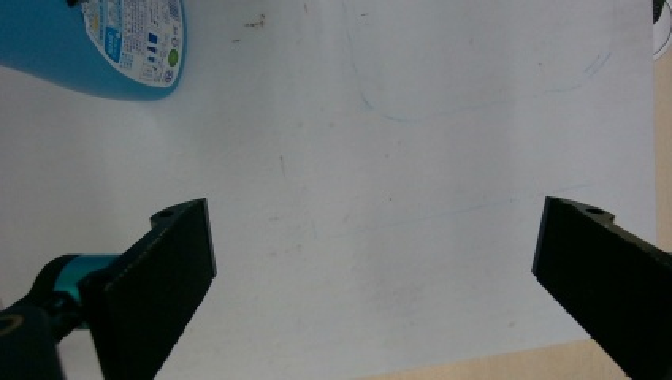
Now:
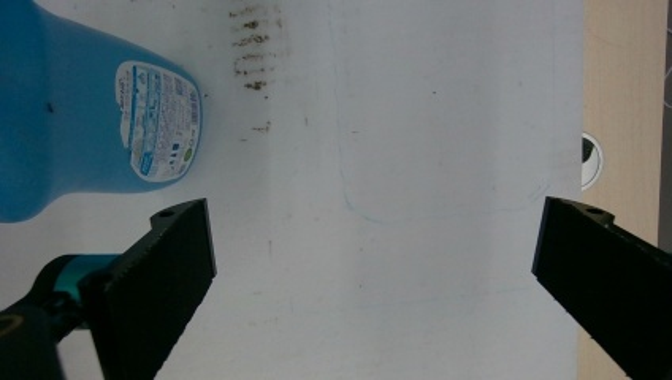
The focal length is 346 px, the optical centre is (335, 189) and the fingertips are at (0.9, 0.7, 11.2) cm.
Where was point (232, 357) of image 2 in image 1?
[255, 293]
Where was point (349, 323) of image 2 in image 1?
[382, 244]
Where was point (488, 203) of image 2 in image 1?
[535, 84]
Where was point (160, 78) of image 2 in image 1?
out of view
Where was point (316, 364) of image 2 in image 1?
[349, 294]
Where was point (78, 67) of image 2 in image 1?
out of view
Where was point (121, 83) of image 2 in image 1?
out of view
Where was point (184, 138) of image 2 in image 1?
[163, 32]
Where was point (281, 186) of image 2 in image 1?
[286, 90]
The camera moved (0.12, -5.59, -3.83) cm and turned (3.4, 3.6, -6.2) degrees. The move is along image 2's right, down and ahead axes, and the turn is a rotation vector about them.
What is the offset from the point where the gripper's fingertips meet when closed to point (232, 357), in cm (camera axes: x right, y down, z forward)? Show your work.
In image 1: (255, 293)
Lens distortion: small
Without the rotation = (255, 293) rotated by (-3.4, -3.6, 6.2) degrees = (218, 307)
Disparity in y = 307 - 357 = -50 px
Pixels from centre = 307 - 189 = 118 px
Depth = (focal length · move down - pixels from centre · move ahead) / disparity = (346 · (-5.59) - 118 · (-3.83)) / (-50) = (-1934.14 - (-451.94)) / (-50) = -1482.2 / (-50) = 29.6 cm
Right of the camera ≈ -8.9 cm
Down from the camera ≈ 14.5 cm
From the fingertips = (right, down, depth) - fingertips = (-8.9, 14.5, 29.6) - (0.9, 0.7, 11.2) = (-9.8, 13.8, 18.4) cm
Between the fingers? no
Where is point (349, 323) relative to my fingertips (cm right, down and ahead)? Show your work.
In image 1: (382, 244)
Lens distortion: small
Without the rotation = (382, 244) rotated by (-3.4, -3.6, 6.2) degrees = (353, 268)
Disparity in y = 268 - 323 = -55 px
Pixels from centre = 268 - 189 = 79 px
Depth = (focal length · move down - pixels from centre · move ahead) / disparity = (346 · (-5.59) - 79 · (-3.83)) / (-55) = (-1934.14 - (-302.57)) / (-55) = -1631.57 / (-55) = 29.7 cm
Right of the camera = (x - centre x) · depth / focal length = (349 - 335) · 29.7 / 346 = 1.2 cm
Down from the camera = (y - centre y) · depth / focal length = (323 - 189) · 29.7 / 346 = 11.5 cm
From the fingertips = (right, down, depth) - fingertips = (1.2, 11.5, 29.7) - (0.9, 0.7, 11.2) = (0.3, 10.8, 18.5) cm
Between the fingers? no
